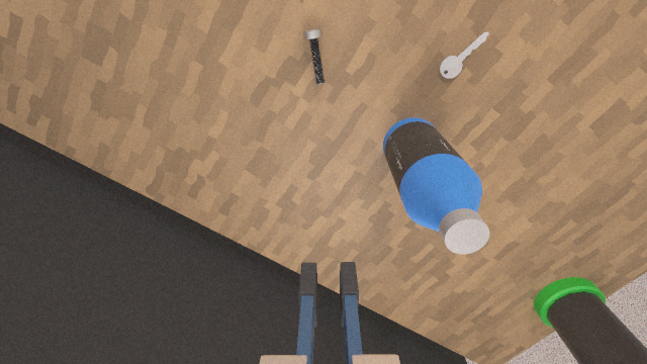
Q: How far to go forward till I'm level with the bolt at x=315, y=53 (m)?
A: Still 0.232 metres.
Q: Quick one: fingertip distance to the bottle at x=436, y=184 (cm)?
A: 13.5 centimetres.
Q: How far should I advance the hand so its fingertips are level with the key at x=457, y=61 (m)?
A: 0.241 metres ahead.
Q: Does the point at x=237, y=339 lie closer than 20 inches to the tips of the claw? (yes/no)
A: Yes.
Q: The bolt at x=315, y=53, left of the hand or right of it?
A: The answer is left.
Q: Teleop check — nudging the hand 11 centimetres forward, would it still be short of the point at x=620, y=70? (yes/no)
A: Yes.
